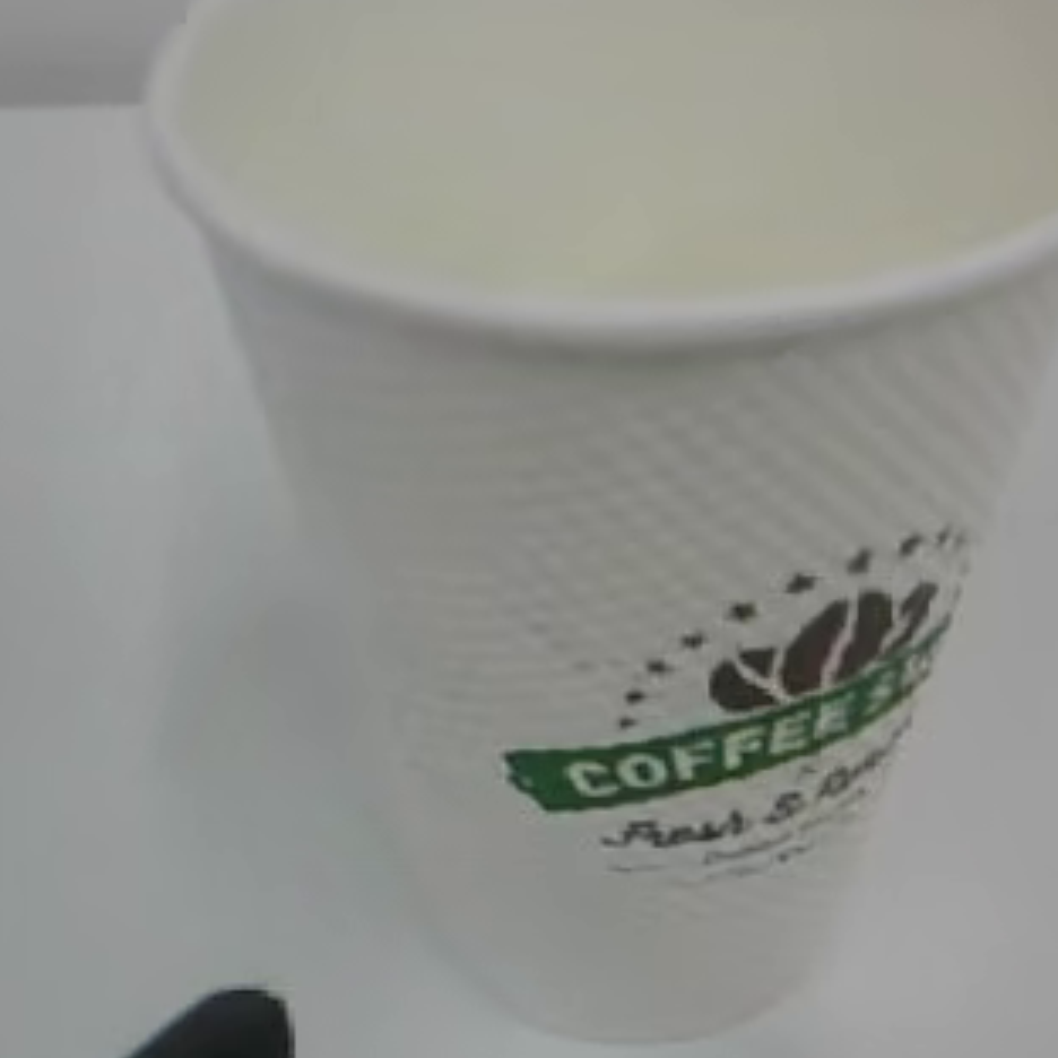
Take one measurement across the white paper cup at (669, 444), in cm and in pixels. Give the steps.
Physical size: about 7.7 cm
Opposite edges: (214, 258), (964, 565)
Apparent size = sqrt((964 - 214)^2 + (565 - 258)^2) = 810 px
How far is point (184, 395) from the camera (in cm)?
31.2
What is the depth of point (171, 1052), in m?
0.101
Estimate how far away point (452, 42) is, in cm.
18.1
